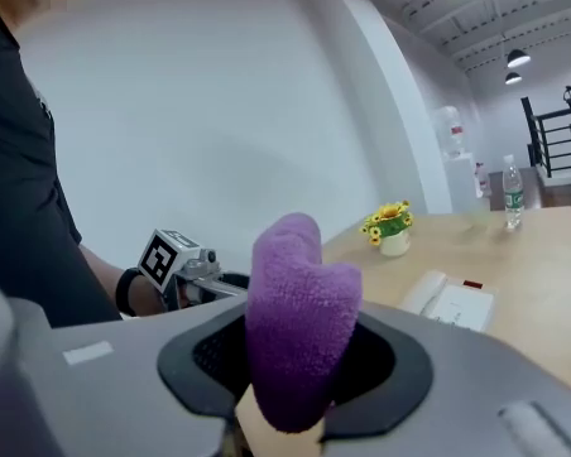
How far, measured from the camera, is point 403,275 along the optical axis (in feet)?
1.652

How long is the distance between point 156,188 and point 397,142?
53.61 inches

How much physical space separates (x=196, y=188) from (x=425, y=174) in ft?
4.479

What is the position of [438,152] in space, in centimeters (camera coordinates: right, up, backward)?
(125.9, 60.0, -120.2)

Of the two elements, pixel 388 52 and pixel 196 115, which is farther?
pixel 388 52

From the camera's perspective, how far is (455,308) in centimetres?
26.5

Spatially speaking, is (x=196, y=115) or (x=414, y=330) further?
(x=196, y=115)

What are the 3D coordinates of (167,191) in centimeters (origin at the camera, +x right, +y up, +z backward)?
(-47.3, 13.8, -69.1)

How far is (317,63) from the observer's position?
964 millimetres

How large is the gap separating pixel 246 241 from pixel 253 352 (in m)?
0.776

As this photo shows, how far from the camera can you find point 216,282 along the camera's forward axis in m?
0.240

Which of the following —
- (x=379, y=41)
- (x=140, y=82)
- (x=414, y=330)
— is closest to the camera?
(x=414, y=330)

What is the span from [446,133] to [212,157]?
74.92 inches

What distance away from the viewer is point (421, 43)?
187.5 cm

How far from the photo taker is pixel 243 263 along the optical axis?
0.839 m

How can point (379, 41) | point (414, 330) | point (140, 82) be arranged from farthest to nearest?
point (379, 41) > point (140, 82) > point (414, 330)

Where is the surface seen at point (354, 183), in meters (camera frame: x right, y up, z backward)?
(0.427, 0.274, -1.109)

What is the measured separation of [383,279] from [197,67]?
1.176 metres

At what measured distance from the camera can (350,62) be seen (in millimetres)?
984

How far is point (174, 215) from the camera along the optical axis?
27.86 inches

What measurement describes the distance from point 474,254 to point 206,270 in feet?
2.216

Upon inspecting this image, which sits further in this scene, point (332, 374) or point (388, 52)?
point (388, 52)

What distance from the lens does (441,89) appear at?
2.109 meters
